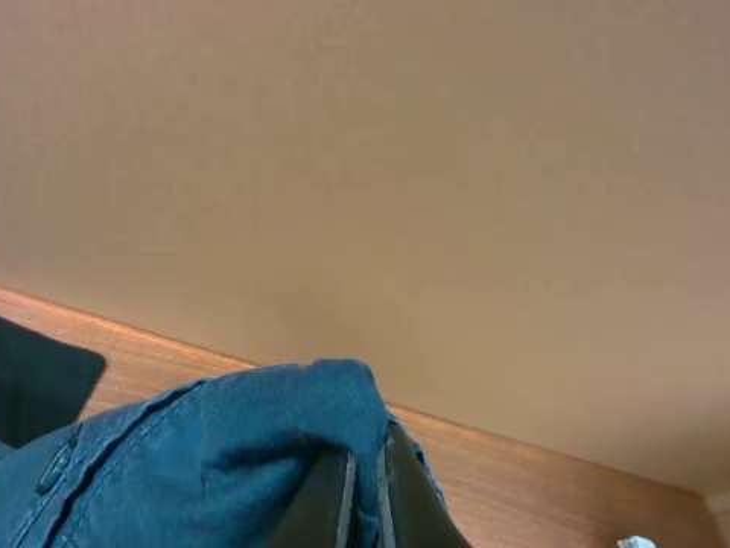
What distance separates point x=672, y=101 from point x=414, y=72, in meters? 0.198
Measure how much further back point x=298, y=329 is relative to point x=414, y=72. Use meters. 0.239
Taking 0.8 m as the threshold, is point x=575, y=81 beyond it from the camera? Nope
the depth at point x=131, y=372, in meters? 0.582
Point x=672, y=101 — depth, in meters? 0.368
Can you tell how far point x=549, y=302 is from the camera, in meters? 0.548
